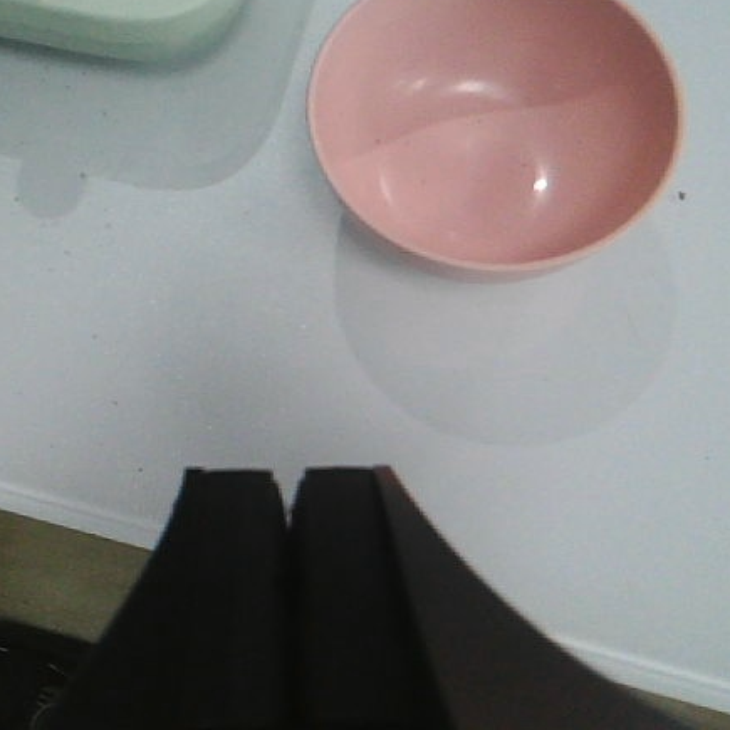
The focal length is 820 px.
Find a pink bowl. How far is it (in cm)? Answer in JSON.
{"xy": [497, 108], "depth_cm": 35.5}
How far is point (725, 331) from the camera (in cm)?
32.9
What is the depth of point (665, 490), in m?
0.31
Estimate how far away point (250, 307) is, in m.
0.34
